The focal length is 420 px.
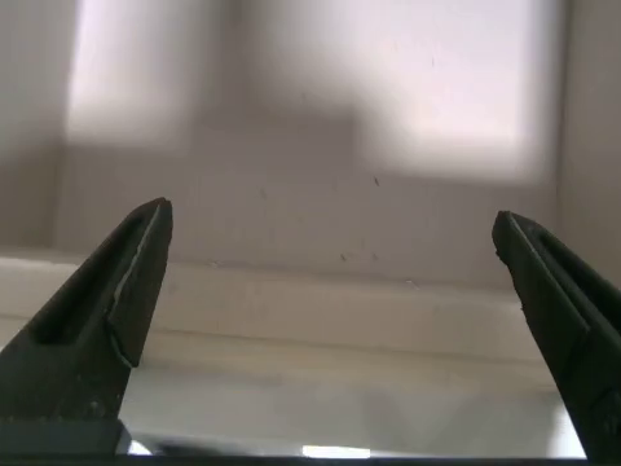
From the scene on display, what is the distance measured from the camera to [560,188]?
280 mm

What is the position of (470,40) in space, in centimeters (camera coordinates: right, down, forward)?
(11.0, -13.2, 29.3)

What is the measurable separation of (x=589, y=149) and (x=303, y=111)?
0.179 m

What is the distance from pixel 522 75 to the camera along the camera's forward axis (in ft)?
0.955

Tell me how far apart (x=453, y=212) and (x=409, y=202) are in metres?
0.030

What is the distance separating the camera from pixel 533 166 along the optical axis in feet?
0.945

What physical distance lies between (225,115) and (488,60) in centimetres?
18.4

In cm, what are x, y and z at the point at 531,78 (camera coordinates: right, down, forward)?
(15.0, -10.6, 29.1)

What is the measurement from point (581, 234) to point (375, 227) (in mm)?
120

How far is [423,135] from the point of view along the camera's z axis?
0.291 metres

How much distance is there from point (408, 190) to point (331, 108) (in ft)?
0.252

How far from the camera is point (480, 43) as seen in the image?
29.2cm

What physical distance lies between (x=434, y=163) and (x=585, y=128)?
92mm

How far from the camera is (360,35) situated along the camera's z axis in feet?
0.964

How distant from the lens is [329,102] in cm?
29.2

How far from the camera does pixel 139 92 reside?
0.281 meters

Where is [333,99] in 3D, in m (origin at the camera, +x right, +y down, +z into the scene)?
(0.015, -0.092, 0.292)

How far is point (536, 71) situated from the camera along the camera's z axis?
0.291 meters
